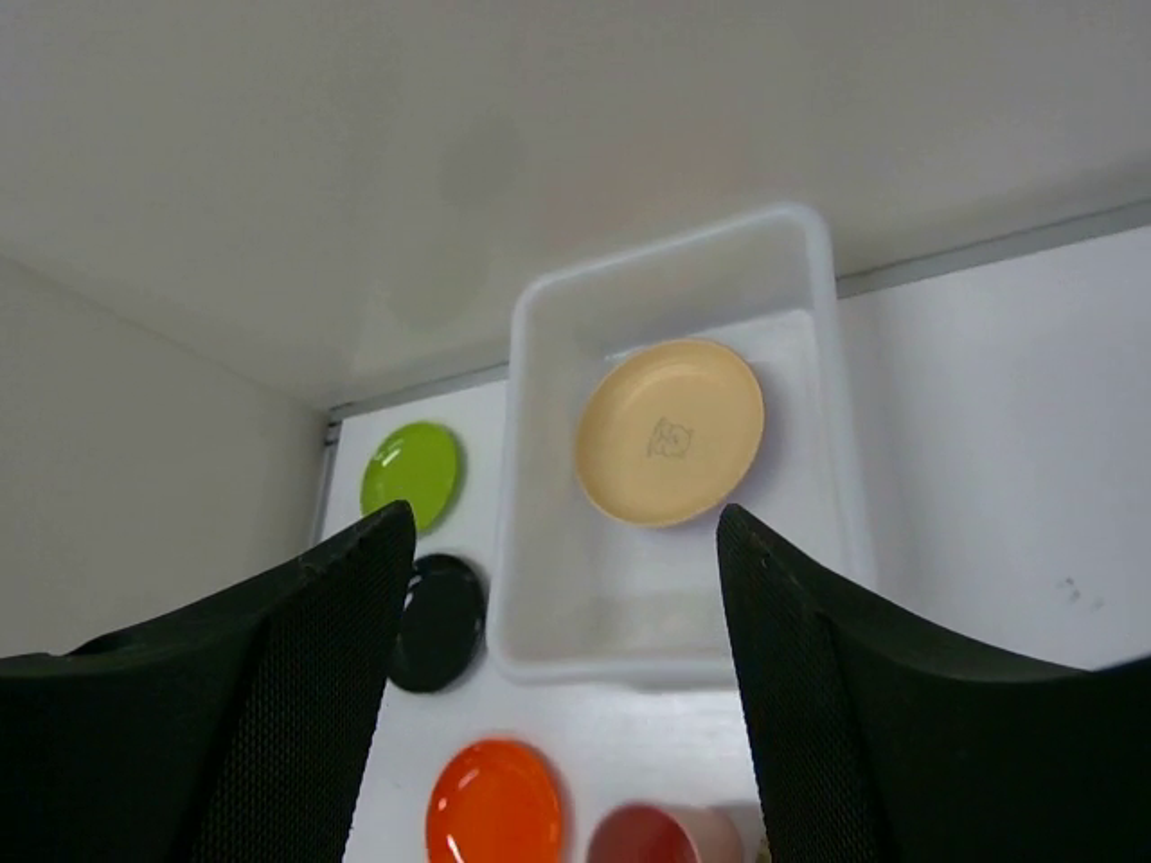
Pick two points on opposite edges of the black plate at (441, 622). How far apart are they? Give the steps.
True size ~ 14.2 cm
Edge pixels: (426, 692), (459, 558)
Apparent size = sqrt((459 - 426)**2 + (692 - 558)**2) = 138 px
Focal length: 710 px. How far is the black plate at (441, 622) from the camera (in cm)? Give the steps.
Distance = focal length * true size / apparent size = 710 * 14.2 / 138 = 73.1 cm
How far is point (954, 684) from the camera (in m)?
0.05
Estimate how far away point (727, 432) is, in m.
0.66
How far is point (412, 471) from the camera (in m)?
0.86
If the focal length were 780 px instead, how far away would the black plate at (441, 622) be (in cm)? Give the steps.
Distance = focal length * true size / apparent size = 780 * 14.2 / 138 = 80.3 cm
